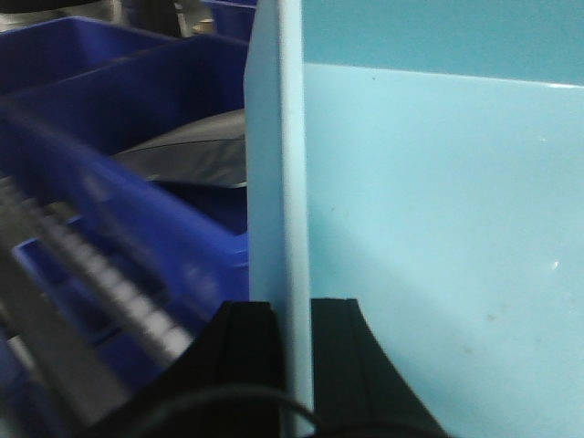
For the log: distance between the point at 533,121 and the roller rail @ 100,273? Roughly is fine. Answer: 50cm
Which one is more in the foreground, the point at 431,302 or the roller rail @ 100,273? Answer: the point at 431,302
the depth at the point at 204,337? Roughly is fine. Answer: 9cm
